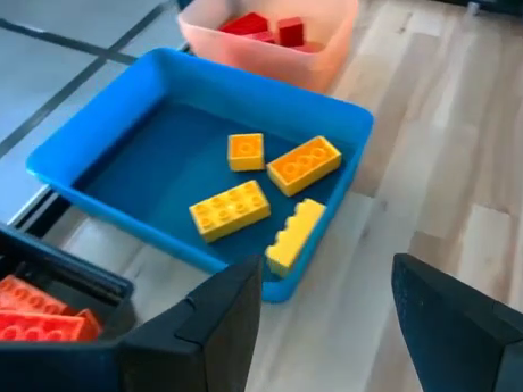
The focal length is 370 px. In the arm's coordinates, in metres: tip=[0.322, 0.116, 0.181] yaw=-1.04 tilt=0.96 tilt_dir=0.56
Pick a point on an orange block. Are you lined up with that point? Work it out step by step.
Orange block: pixel (31, 327)
Going straight down, the gripper lands at: (327, 386)
Error right in the image: about -0.206 m
Error up in the image: about 0.030 m
Image right, in the arm's axes = (cos(yaw), sin(yaw)) = (cos(-1.04), sin(-1.04)) = (0.506, -0.862)
Image up, in the arm's axes = (-sin(yaw), cos(yaw)) = (0.862, 0.506)
Move = error right * image right + error up * image up = -0.206 * (0.506, -0.862) + 0.030 * (0.862, 0.506) = (-0.078, 0.193) m
Goal = tip + move = (0.322, 0.116) + (-0.078, 0.193) = (0.244, 0.309) m
Length of the move = sqrt((-0.078)^2 + 0.193^2) = 0.208 m
Lined up (within 0.02 m)? 0.208 >= 0.02, so no
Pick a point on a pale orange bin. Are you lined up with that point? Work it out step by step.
Pale orange bin: pixel (306, 69)
Going straight down, the gripper lands at: (327, 386)
Error right in the image: about -0.011 m
Error up in the image: about 0.299 m
Image right, in the arm's axes = (cos(yaw), sin(yaw)) = (cos(-1.04), sin(-1.04)) = (0.506, -0.862)
Image up, in the arm's axes = (-sin(yaw), cos(yaw)) = (0.862, 0.506)
Move = error right * image right + error up * image up = -0.011 * (0.506, -0.862) + 0.299 * (0.862, 0.506) = (0.252, 0.161) m
Goal = tip + move = (0.322, 0.116) + (0.252, 0.161) = (0.574, 0.277) m
Length of the move = sqrt(0.252^2 + 0.161^2) = 0.299 m
Lined up (within 0.02 m)? 0.299 >= 0.02, so no
